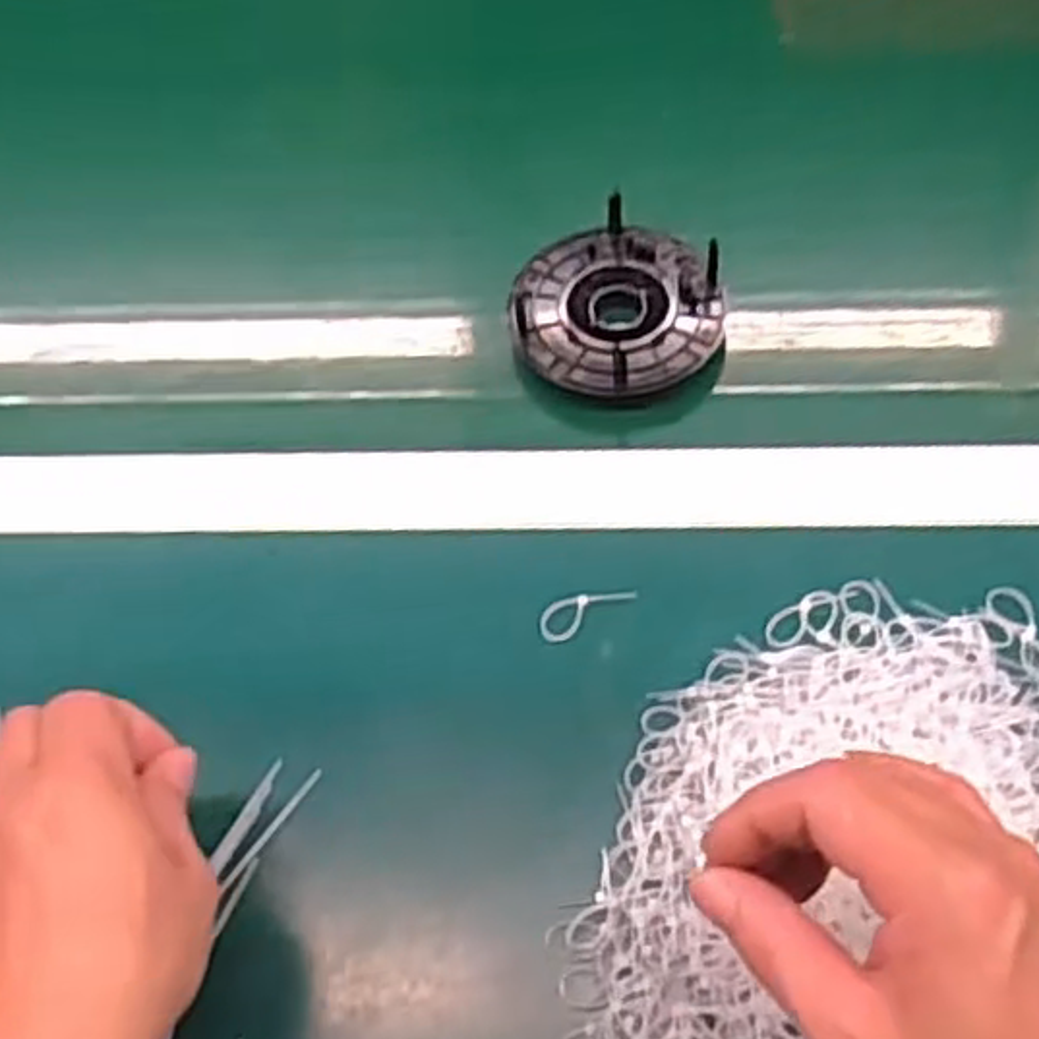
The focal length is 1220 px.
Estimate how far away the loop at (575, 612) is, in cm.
51.9
